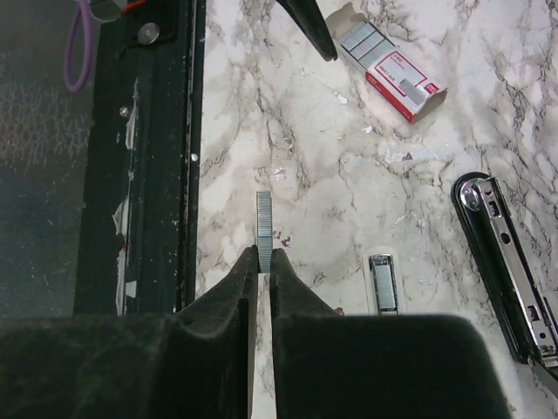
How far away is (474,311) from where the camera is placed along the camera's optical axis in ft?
0.899

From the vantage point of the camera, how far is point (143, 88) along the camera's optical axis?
403mm

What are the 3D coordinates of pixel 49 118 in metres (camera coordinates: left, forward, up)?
(0.297, 0.432, 0.120)

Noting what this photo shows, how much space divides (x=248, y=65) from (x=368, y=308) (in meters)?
0.282

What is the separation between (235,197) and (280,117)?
95 millimetres

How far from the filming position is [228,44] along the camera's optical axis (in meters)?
0.389

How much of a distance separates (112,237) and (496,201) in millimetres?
368

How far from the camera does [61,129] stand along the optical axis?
0.423 meters

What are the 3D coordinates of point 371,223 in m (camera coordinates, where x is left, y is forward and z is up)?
(-0.081, 0.309, -0.011)

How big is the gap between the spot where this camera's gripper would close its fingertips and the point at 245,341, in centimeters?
5.1

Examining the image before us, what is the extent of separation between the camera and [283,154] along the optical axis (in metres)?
0.344

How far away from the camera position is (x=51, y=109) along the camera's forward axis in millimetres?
434

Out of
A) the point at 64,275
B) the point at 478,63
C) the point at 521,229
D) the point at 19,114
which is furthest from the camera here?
the point at 19,114

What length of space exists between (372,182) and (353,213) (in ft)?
0.110

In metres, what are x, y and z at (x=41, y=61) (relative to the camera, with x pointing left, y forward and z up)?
(0.325, 0.456, 0.203)

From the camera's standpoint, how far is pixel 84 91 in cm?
42.6

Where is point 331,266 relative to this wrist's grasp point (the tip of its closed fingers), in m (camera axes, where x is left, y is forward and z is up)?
(-0.051, 0.161, -0.030)

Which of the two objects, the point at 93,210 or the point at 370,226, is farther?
the point at 93,210

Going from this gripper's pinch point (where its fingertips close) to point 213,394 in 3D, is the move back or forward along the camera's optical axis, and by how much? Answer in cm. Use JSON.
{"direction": "back", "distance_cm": 8.6}

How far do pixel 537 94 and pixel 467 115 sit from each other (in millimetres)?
59

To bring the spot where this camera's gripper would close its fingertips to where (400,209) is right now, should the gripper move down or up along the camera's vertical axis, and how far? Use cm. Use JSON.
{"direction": "up", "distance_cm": 2.2}

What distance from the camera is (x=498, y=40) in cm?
31.4

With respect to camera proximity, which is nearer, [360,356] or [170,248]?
[360,356]

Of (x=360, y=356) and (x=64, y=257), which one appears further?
(x=64, y=257)

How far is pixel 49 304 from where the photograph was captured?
374mm

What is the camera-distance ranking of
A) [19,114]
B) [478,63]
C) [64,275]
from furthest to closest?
[19,114] → [64,275] → [478,63]

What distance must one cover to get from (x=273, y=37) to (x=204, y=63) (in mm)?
84
